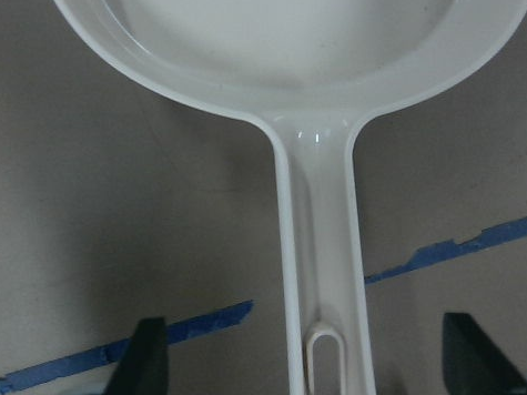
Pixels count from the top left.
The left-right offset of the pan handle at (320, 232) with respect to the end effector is 1 cm right.
